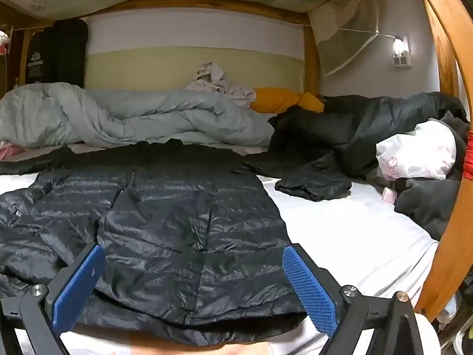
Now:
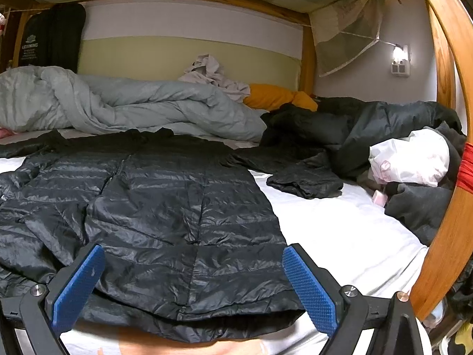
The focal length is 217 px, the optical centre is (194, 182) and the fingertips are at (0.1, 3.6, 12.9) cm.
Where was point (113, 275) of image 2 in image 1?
[124, 283]
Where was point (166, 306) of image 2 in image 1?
[174, 311]
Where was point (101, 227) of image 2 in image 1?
[113, 239]
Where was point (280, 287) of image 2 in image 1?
[284, 290]
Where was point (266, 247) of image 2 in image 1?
[272, 252]
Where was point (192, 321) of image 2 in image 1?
[199, 325]
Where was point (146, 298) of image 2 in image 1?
[155, 305]
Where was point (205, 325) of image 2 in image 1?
[212, 329]
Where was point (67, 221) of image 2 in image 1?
[80, 234]
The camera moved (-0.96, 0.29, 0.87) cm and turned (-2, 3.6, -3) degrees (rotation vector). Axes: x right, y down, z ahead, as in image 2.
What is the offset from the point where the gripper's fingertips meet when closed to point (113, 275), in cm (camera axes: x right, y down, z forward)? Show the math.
In image 1: (124, 283)
Lens distortion: too large to triangulate
Estimated depth ≈ 15.8 cm
Right of the camera ≈ -6.6 cm
Down from the camera ≈ 7.7 cm
Offset = (right, down, depth) - fingertips = (-6.6, 7.7, 15.8) - (0.1, 3.6, 12.9) = (-6.7, 4.1, 2.9) cm
Is that point where the fingertips would close? no
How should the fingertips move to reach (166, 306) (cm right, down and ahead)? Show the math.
In image 1: (174, 311)
Lens distortion: large, but it mostly cancels out here
With the camera's turn undone = (174, 311) rotated by (2, -3.6, 3) degrees = (154, 300)
Shift in x = 154 - 166 = -12 px
Pixels from centre = 154 - 194 = -40 px
Depth = (focal length · move right - pixels from centre · move ahead) / shift = (217 · (-0.96) - (-40) · 0.87) / (-12) = (-208.32 - (-34.8)) / (-12) = -173.52 / (-12) = 14.5 cm
Right of the camera ≈ -2.1 cm
Down from the camera ≈ 9.5 cm
Offset = (right, down, depth) - fingertips = (-2.1, 9.5, 14.5) - (0.1, 3.6, 12.9) = (-2.2, 5.9, 1.6) cm
Is that point where the fingertips would close? no
